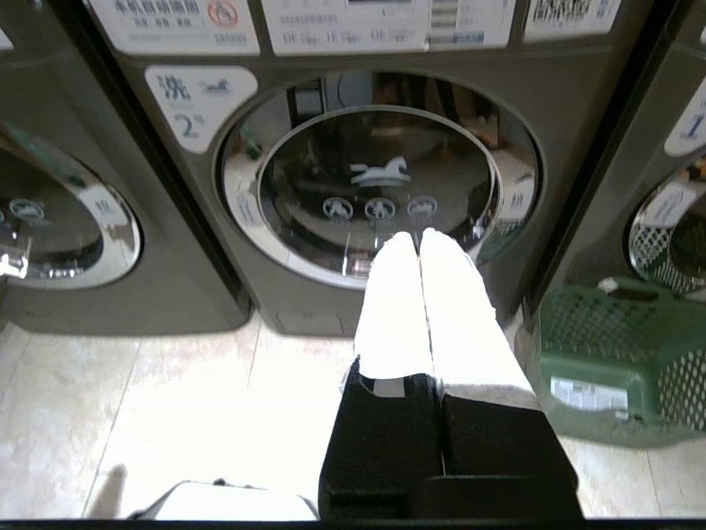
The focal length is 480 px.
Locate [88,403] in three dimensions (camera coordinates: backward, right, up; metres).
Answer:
(-1.295, -0.691, -0.362)

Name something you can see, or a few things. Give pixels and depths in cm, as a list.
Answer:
- laundry basket (633, 364): 116.8 cm

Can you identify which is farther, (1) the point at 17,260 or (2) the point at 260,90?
(1) the point at 17,260

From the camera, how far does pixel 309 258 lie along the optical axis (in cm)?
97.0

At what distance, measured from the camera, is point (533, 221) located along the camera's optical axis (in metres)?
0.862

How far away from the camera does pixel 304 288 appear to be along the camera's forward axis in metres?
1.094

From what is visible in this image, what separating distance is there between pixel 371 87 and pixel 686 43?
38.0cm

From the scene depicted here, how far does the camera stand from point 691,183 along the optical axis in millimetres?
706

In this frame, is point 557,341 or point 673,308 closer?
point 673,308

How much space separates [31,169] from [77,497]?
2.641 feet

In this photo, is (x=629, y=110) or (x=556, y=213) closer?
(x=629, y=110)

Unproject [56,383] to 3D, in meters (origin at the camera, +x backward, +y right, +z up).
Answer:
(-1.331, -0.792, -0.320)

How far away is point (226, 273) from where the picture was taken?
1.162 m

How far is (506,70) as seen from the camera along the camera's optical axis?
0.594 meters

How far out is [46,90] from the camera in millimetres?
677

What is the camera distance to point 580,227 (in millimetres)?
882

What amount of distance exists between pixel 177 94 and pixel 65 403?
101.8cm

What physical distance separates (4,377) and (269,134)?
3.809ft
